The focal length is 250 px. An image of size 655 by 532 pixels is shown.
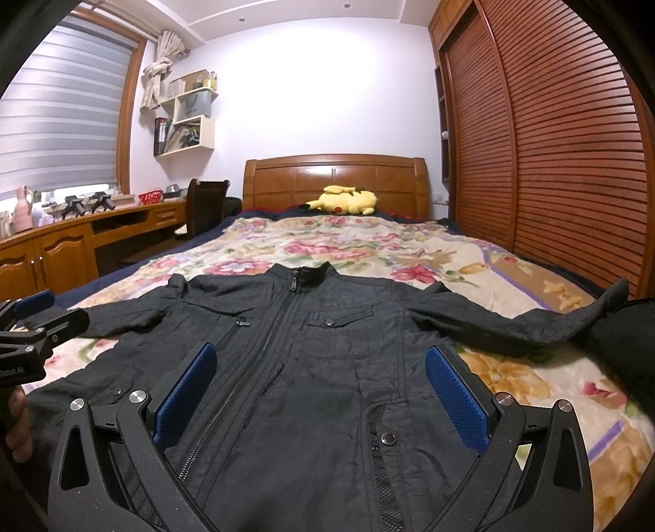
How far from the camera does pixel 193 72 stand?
5.315 feet

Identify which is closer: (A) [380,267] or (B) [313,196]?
(A) [380,267]

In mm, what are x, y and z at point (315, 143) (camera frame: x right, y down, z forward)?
(-45, -1048, 1879)

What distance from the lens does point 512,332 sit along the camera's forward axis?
0.264m

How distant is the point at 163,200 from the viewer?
6.284 ft

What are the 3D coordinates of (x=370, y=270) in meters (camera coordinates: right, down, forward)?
(0.139, -0.002, 0.691)

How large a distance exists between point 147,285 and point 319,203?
4.153 ft

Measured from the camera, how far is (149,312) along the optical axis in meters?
0.386

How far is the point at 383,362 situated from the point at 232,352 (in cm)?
20.7

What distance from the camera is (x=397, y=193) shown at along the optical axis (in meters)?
1.810

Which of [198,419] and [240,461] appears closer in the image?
[240,461]

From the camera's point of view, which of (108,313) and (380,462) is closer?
(380,462)

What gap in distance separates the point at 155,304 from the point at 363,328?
0.386m

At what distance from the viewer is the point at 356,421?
8.01 inches

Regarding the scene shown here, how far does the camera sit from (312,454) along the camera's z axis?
16.3 cm

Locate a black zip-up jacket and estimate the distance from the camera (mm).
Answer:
[327,351], 334 mm

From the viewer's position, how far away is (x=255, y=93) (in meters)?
1.784

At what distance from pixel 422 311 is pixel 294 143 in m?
1.933
